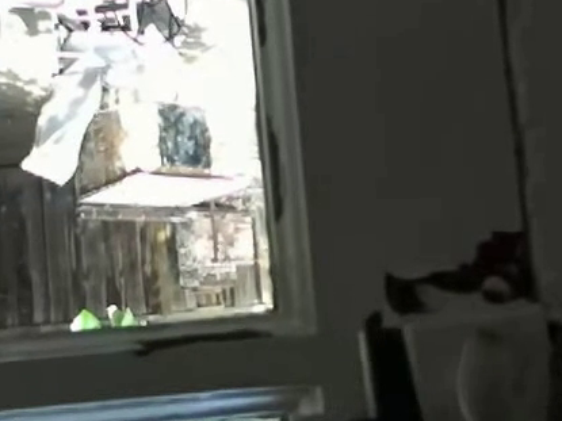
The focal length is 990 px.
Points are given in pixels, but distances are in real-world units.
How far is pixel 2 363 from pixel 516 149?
0.121m

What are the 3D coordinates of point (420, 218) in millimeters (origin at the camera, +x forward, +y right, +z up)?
(216, 30, -2)

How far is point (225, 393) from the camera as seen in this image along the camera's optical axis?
20.9cm

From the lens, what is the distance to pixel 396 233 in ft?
0.706

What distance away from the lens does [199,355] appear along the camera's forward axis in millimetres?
209

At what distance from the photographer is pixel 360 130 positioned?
21.8 cm

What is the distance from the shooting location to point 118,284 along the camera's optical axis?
5.023 metres

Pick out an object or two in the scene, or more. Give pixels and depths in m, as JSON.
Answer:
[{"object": "white-painted latch", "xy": [488, 381], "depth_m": 0.196}]

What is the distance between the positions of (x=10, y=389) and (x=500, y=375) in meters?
0.101

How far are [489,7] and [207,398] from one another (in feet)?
0.350

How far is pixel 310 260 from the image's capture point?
0.213 m

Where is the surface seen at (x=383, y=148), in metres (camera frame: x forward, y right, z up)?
(0.218, 0.022, 0.013)

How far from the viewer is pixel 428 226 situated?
0.216 metres

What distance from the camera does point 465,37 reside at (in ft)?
0.733

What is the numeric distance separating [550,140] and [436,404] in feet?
0.217
